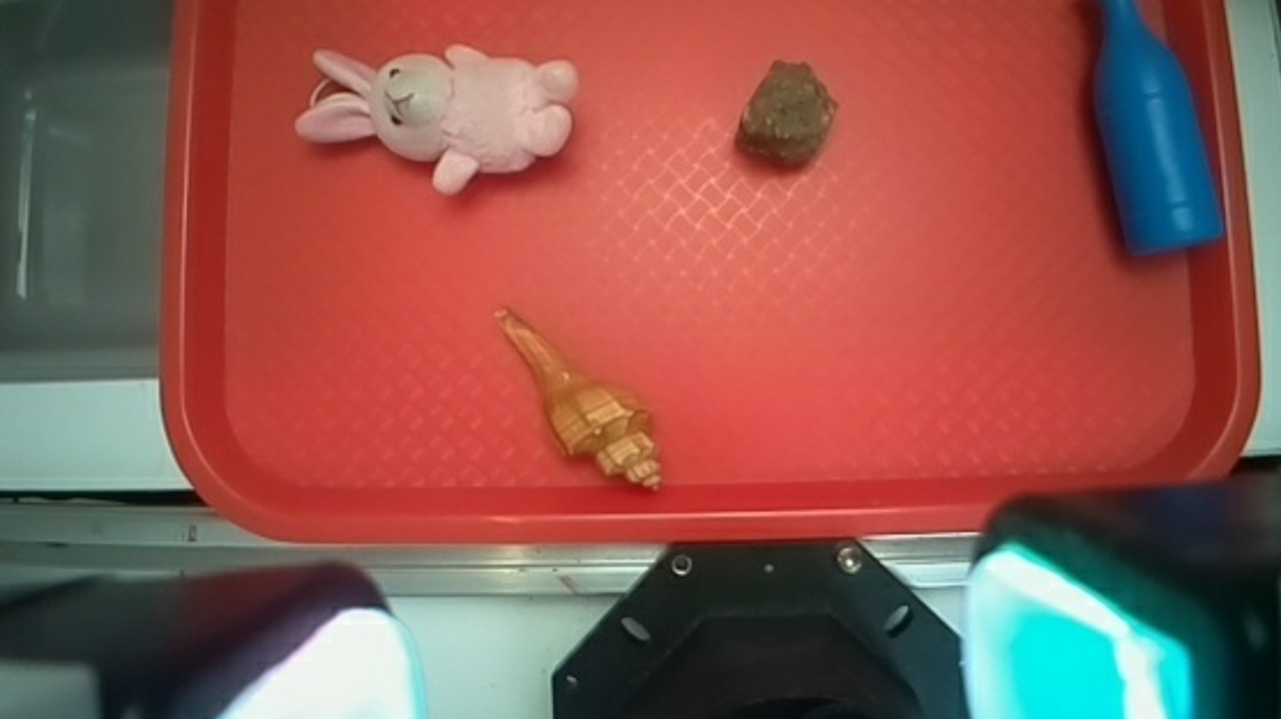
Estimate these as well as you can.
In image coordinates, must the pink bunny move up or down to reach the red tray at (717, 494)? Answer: Down
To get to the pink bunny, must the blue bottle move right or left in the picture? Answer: Left
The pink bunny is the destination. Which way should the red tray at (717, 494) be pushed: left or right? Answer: Left
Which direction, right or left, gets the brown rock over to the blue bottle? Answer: Right
